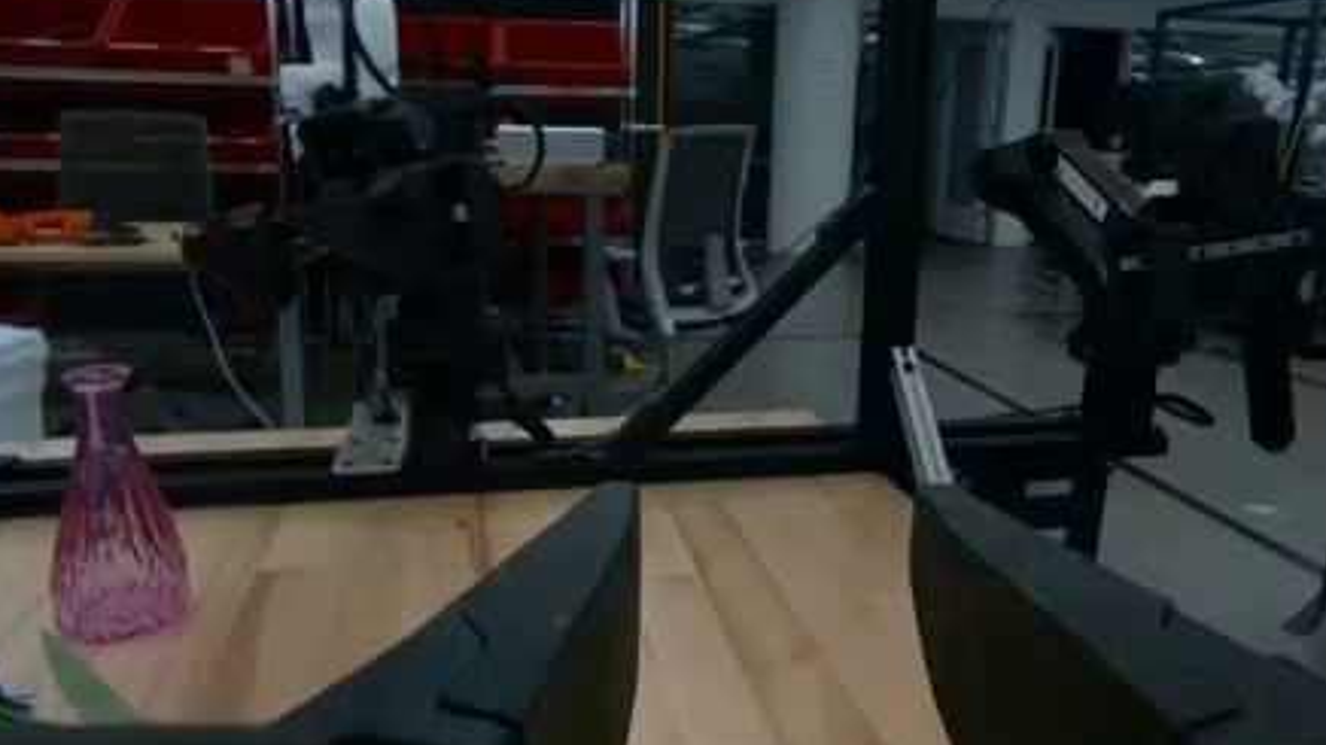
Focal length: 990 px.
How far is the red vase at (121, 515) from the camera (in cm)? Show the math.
True span ≈ 14.9 cm
Endpoints: (121, 366), (121, 637)
Apparent span = 637 − 366 = 271 px
Distance = focal length × true span / apparent span = 990 × 14.9 / 271 = 54.4 cm
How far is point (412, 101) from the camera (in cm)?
62.3
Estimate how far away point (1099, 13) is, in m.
4.768
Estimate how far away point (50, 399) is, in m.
2.804
